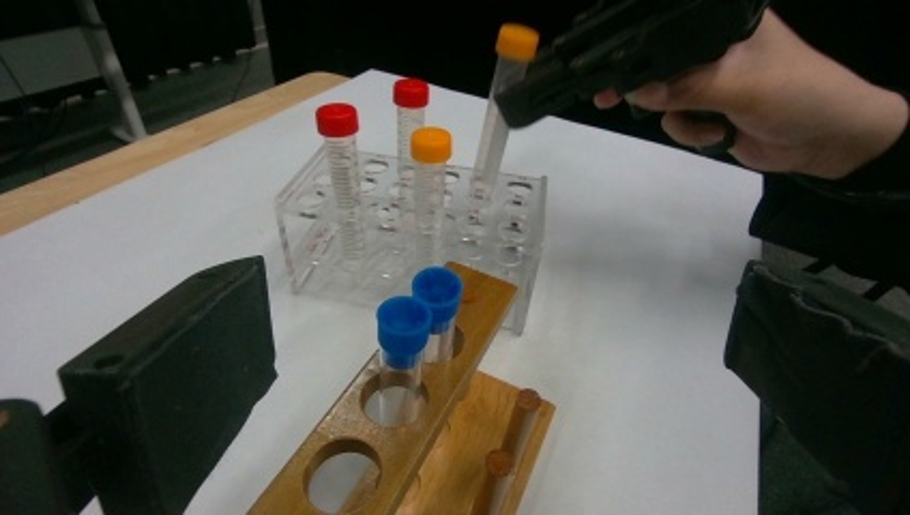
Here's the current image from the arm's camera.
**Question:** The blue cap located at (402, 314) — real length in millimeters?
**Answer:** 22 millimeters

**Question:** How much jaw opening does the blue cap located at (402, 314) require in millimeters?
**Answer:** 14 millimeters

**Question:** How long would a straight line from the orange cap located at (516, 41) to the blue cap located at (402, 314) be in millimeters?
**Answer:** 167 millimeters

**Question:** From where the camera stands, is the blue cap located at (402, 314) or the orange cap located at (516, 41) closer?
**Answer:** the blue cap

